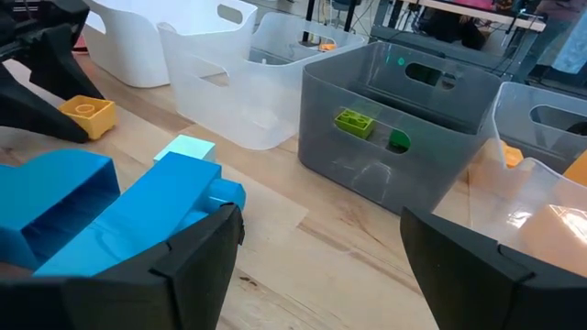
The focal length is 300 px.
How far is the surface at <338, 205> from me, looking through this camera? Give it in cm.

23.3 cm or so.

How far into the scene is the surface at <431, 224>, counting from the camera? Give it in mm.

Estimated at 88 mm.

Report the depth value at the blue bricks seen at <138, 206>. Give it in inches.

Depth: 6.2 in.

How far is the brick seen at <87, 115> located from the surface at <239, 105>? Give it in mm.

That's roughly 125 mm.

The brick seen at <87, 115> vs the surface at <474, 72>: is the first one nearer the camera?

Yes.

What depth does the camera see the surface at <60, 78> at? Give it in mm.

About 255 mm.

